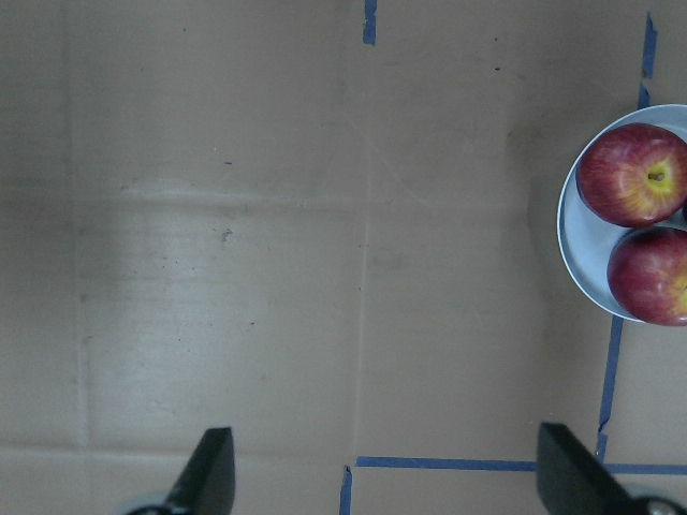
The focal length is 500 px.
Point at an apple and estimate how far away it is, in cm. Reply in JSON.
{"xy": [630, 176], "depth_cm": 36.0}
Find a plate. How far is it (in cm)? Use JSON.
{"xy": [587, 238], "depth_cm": 42.9}
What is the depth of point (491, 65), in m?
0.414
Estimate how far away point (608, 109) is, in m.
0.420
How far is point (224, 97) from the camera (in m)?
0.414
